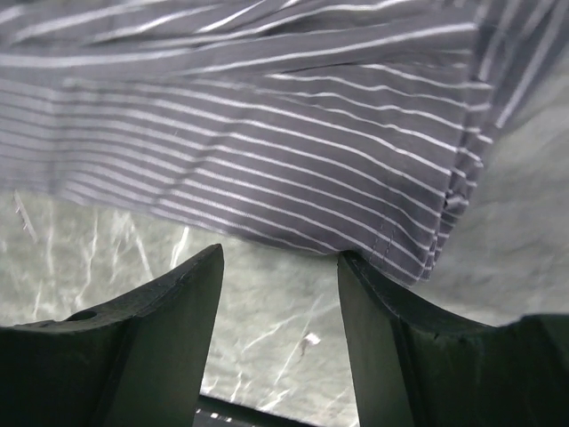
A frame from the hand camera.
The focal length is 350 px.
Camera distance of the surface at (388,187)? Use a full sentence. The z-distance from the camera to the surface at (388,187) is 5.1in.
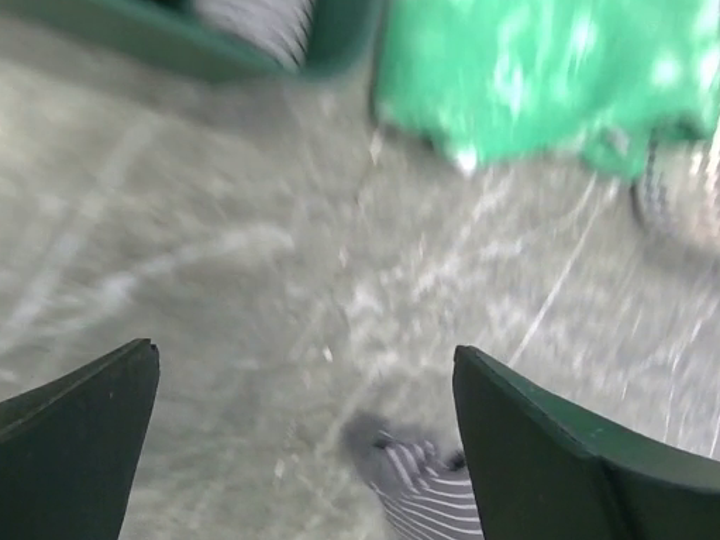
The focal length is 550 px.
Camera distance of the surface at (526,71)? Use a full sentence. The z-distance from the camera to the surface at (526,71) is 13.0in.
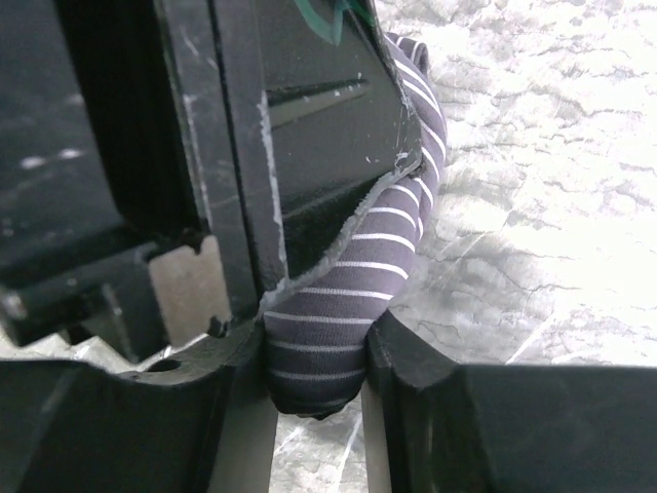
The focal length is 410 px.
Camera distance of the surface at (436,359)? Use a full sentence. The z-distance from the camera to the surface at (436,359) is 3.1in.
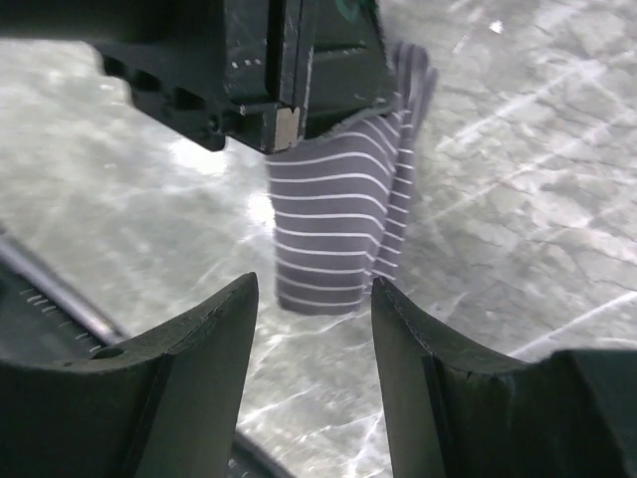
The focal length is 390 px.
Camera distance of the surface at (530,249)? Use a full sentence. The z-distance from the camera to the surface at (530,249) is 7.4in.
